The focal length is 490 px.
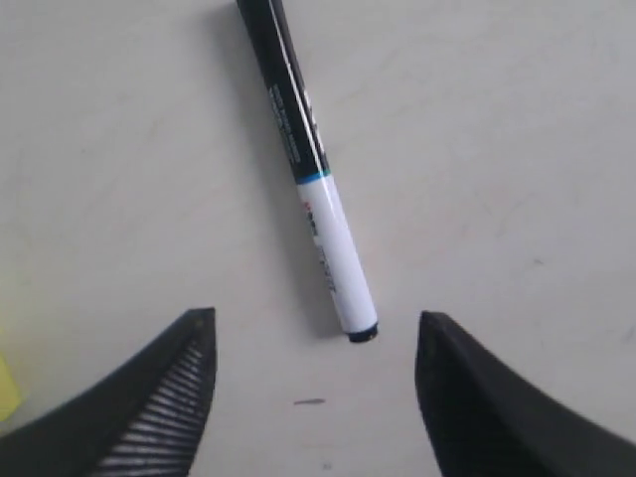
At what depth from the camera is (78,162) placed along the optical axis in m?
0.206

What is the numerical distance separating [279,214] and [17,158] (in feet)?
0.366

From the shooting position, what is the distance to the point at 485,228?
204 mm

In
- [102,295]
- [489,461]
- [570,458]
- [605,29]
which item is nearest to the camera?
[570,458]

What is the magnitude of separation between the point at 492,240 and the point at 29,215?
0.195m

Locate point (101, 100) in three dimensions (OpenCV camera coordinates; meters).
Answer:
(-0.087, -0.047, 0.201)

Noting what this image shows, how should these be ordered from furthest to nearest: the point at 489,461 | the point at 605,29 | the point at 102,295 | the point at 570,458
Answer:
the point at 102,295 → the point at 605,29 → the point at 489,461 → the point at 570,458

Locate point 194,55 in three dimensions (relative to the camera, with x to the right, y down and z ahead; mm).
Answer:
(-49, -65, 197)

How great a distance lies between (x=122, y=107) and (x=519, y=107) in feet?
0.524

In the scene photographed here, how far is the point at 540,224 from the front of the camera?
203 mm

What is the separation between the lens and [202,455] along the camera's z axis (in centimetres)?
22.5

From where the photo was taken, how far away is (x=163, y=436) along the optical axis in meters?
0.095

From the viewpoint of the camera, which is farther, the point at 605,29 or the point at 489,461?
the point at 605,29

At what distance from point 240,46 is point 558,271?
0.160m

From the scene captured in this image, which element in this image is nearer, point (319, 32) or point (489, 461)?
point (489, 461)

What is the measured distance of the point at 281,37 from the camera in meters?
0.184

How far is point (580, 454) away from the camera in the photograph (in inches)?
2.52

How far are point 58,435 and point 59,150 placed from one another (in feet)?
0.546

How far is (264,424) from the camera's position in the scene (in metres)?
0.222

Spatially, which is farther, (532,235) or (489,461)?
(532,235)

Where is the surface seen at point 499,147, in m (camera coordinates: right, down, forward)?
(0.074, -0.028, 0.198)

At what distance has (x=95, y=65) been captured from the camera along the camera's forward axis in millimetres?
199

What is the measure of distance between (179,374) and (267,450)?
0.142 m
